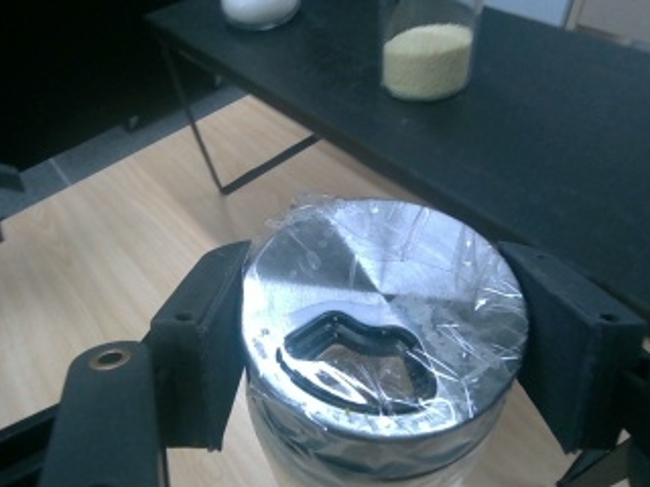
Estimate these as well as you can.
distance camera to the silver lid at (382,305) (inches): 3.4
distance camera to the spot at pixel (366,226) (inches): 3.9
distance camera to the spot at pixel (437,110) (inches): 12.2
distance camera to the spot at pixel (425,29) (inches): 10.7
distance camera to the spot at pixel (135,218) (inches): 24.2
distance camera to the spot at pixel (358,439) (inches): 2.8
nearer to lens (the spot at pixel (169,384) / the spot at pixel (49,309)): spot at pixel (169,384)
